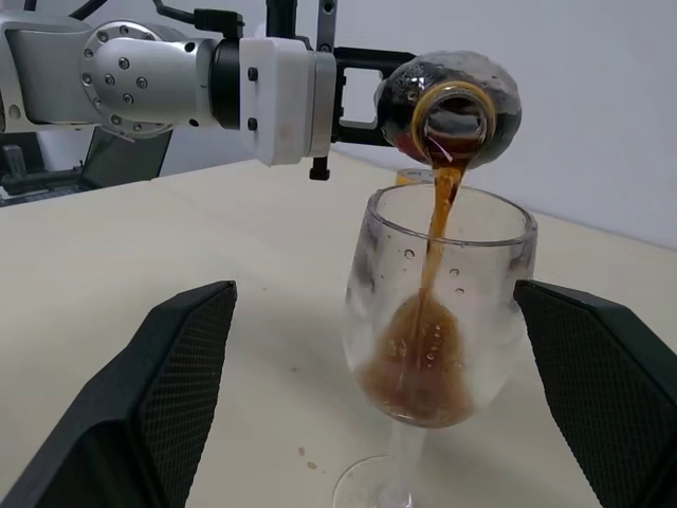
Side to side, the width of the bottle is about 5.6 centimeters.
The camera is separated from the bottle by 14.3 centimeters.
